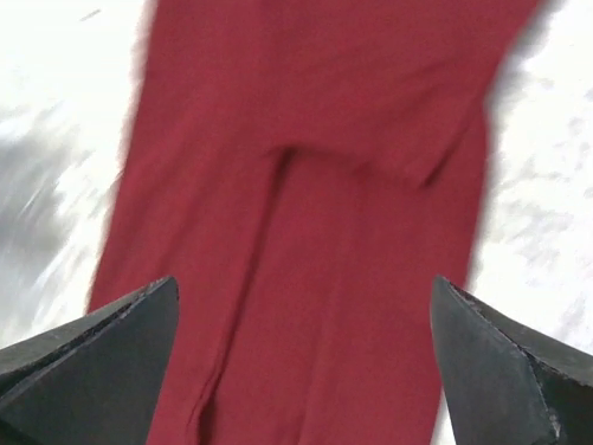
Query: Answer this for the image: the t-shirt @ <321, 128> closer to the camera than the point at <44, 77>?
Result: Yes
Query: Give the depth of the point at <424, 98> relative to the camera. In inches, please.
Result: Approximately 10.7 in
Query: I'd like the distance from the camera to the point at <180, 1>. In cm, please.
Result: Approximately 32.2 cm
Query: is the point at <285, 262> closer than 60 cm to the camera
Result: Yes
